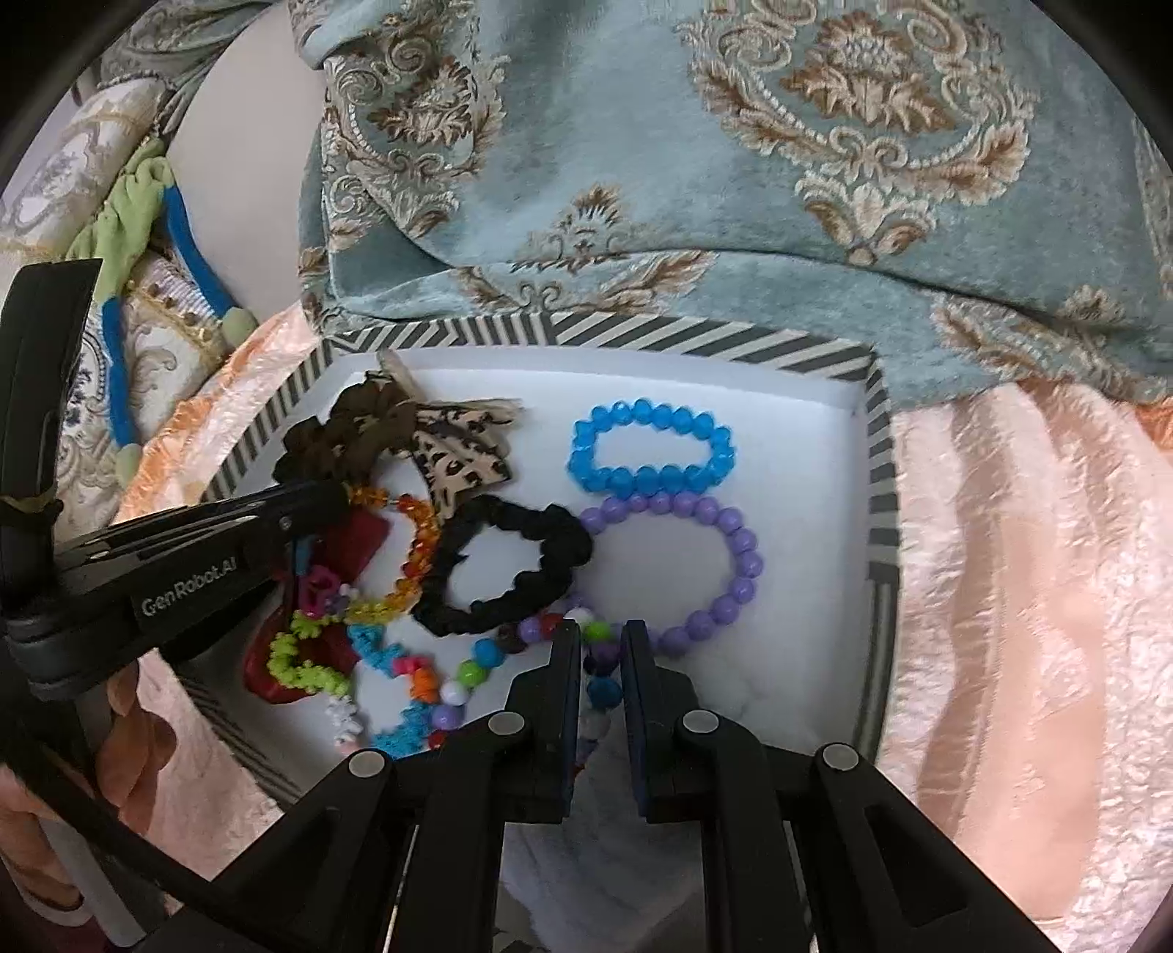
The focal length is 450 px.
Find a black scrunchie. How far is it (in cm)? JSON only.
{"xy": [568, 547], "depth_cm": 14.9}
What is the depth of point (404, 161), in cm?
24.0
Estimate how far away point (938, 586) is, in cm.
12.2
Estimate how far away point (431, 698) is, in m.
0.14
